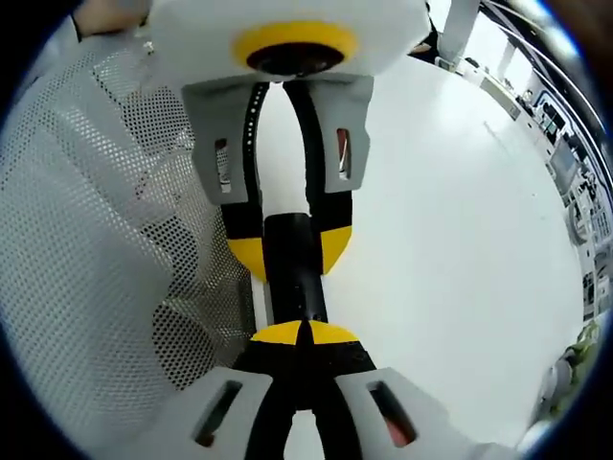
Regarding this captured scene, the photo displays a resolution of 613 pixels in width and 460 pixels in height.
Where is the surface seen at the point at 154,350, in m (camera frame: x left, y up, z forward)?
(0.121, -0.098, 0.108)

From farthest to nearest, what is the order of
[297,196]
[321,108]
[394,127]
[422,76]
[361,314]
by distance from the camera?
1. [422,76]
2. [394,127]
3. [297,196]
4. [361,314]
5. [321,108]

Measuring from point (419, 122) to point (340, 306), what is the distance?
0.986 ft

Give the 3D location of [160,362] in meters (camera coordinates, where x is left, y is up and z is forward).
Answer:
(0.118, -0.109, 0.106)

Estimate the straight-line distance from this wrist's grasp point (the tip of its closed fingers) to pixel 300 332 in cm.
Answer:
3.8

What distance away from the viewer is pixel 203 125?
70 millimetres

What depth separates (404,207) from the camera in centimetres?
18.2

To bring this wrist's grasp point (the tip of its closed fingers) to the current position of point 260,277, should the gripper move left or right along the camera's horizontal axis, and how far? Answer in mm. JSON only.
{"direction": "left", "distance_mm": 41}

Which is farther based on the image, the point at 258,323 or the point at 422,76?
the point at 422,76

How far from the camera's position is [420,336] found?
0.428ft

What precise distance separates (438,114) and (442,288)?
1.091 ft

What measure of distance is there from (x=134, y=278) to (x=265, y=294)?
0.111 m

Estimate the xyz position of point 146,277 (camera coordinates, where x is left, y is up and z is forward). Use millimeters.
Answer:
(131, -40, 125)

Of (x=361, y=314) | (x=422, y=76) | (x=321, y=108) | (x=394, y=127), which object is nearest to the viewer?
(x=321, y=108)

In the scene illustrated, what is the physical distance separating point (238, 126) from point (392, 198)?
0.526ft

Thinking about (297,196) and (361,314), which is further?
(297,196)

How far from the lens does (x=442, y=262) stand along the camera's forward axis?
158mm

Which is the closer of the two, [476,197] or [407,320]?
[407,320]

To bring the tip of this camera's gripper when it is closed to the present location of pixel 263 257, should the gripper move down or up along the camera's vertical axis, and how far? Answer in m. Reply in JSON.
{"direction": "up", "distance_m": 0.038}

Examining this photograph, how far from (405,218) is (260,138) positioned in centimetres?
17.9

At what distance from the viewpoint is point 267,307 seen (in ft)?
0.447

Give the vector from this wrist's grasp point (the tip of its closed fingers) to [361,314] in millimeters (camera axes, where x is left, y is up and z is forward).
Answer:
(-32, -10, 12)

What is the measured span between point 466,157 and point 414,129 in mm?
103

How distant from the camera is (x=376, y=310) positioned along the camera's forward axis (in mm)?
142

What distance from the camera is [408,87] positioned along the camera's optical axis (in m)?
0.319

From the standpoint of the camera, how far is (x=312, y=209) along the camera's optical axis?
0.368 ft

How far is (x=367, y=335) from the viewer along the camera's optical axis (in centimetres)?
13.3
